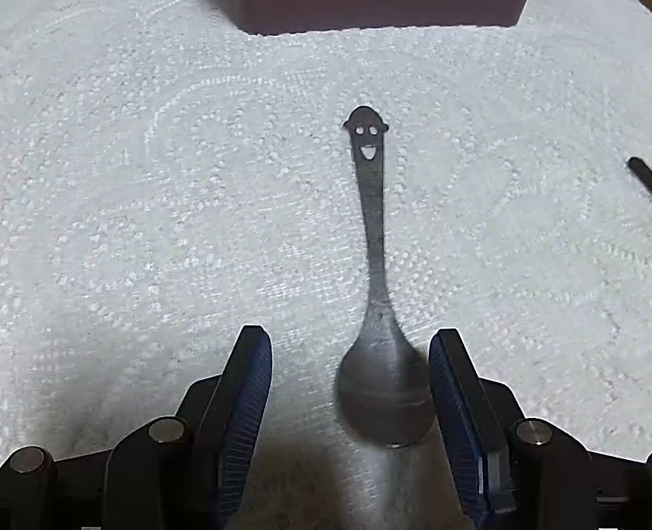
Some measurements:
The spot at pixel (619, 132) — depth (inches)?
8.2in

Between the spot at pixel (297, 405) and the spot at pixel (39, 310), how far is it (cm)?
8.6cm

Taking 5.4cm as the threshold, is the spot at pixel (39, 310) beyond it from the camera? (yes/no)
yes

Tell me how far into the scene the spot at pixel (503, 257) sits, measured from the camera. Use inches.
6.3in

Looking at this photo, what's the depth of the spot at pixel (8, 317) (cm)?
13.0cm

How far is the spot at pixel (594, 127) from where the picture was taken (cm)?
20.8cm

